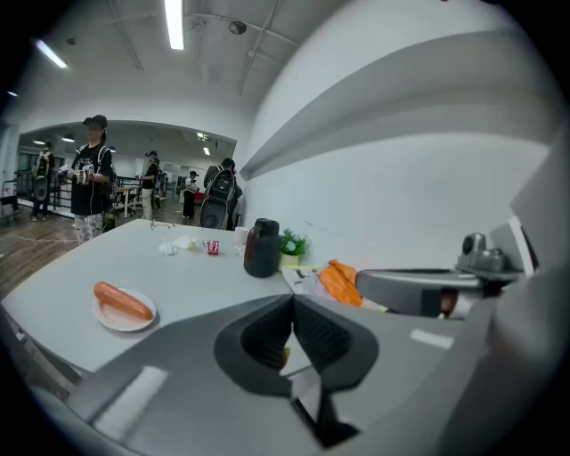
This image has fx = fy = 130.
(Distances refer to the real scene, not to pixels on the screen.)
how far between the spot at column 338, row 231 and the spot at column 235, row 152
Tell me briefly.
Approximately 226.4 centimeters.

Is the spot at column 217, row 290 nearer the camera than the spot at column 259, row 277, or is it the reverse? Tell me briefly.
Going with the spot at column 217, row 290.

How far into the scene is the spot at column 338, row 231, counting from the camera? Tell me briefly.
Close to 44.9 centimeters.

